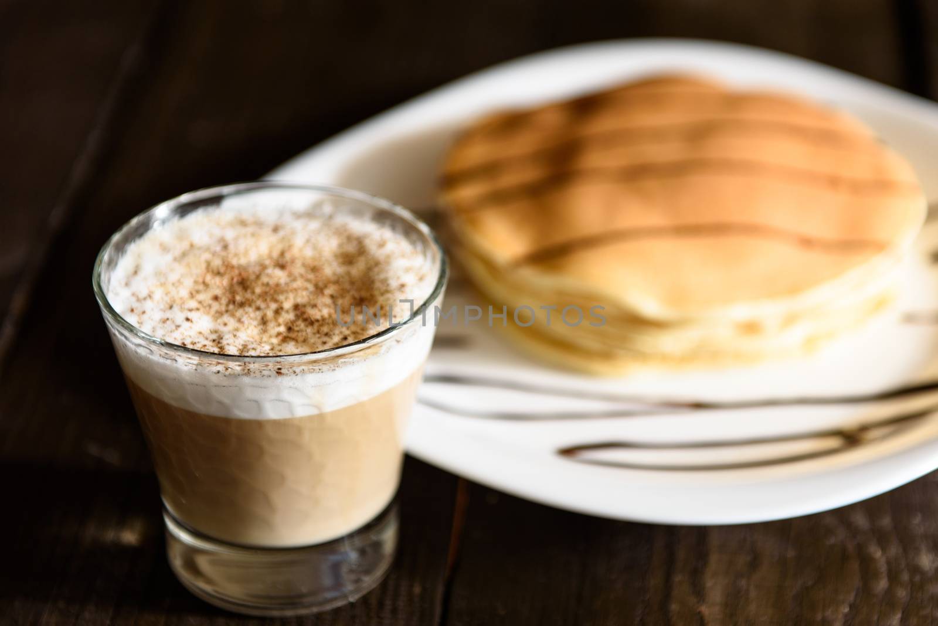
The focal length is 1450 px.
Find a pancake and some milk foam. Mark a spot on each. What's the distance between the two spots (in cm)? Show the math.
Pancake: at (682, 222), depth ≈ 42.5 cm
Milk foam: at (267, 373), depth ≈ 30.3 cm
Gap across the image ≈ 11.2 cm
Depth gap = 42.5 - 30.3 = 12.2 cm
Total distance = √(gap across the image² + depth gap²) = √(11.2² + 12.2²) = 16.6 cm
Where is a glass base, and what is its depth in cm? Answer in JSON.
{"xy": [284, 568], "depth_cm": 34.4}
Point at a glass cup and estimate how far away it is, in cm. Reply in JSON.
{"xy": [277, 433], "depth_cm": 31.9}
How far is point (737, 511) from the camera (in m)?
0.35
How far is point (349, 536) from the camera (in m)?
0.35
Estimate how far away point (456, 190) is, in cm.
45.8
